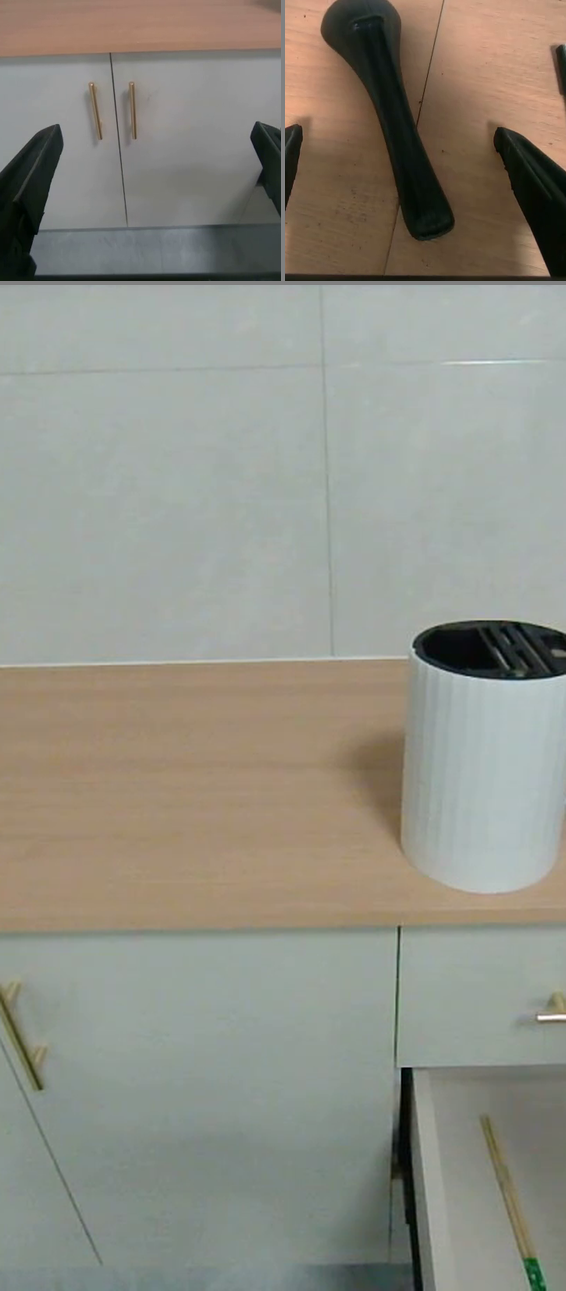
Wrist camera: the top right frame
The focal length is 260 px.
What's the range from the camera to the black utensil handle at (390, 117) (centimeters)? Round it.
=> It's about 12 cm away.
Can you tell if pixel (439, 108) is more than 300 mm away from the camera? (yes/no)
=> No.
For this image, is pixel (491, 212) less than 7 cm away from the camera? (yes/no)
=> No.
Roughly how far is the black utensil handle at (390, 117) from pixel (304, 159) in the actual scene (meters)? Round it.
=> Approximately 0.05 m.
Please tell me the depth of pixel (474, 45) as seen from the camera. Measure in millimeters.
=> I'd estimate 163 mm.
